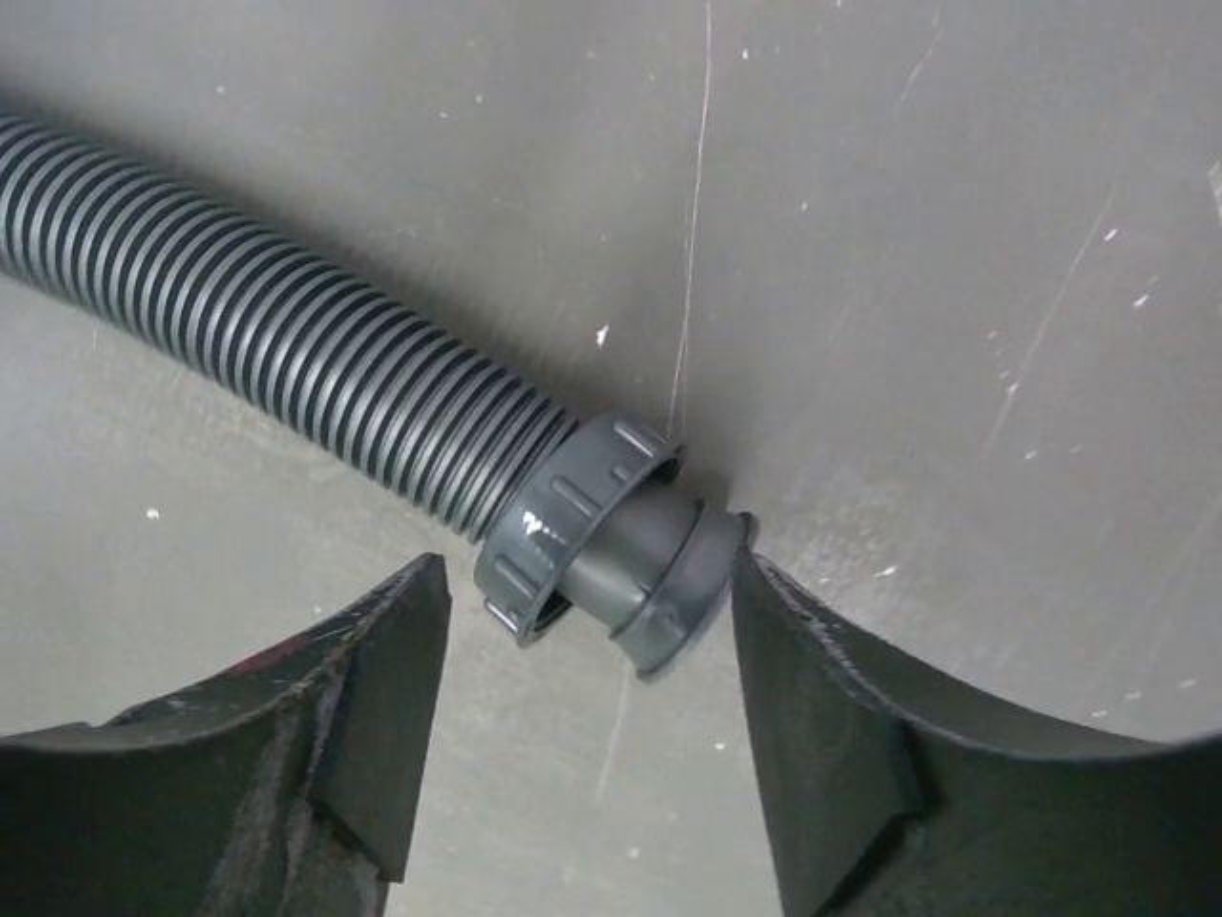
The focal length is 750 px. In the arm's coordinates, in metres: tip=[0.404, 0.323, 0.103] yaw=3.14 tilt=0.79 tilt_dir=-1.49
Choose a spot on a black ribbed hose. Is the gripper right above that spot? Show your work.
Black ribbed hose: pixel (426, 415)
Where the gripper would land: (605, 535)
Error right in the picture ≈ -0.045 m
Error up in the picture ≈ 0.029 m
Picture right, in the arm's axes = (cos(yaw), sin(yaw)) = (cos(3.14), sin(3.14)) = (-1.000, 0.002)
Picture up, in the arm's axes = (-sin(yaw), cos(yaw)) = (-0.002, -1.000)
Move = error right × picture right + error up × picture up = -0.045 × (-1.000, 0.002) + 0.029 × (-0.002, -1.000) = (0.045, -0.029) m
New position = tip + move = (0.404, 0.323) + (0.045, -0.029) = (0.449, 0.294) m
Length of the move = √(0.045² + (-0.029)²) = 0.054 m
Lined up (within 0.02 m)? 0.054 ≥ 0.02, so no
